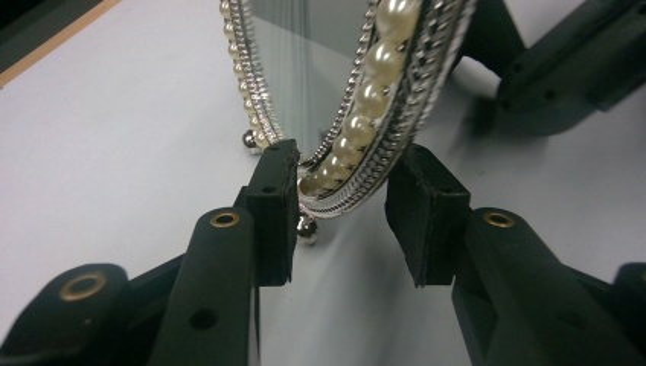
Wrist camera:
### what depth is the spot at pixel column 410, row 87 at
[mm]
69 millimetres

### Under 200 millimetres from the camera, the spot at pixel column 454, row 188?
yes

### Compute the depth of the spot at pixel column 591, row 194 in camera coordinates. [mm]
118 millimetres

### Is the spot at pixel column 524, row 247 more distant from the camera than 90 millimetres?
no

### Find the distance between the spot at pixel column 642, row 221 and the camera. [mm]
109 millimetres

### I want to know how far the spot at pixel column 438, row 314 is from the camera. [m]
0.107 metres

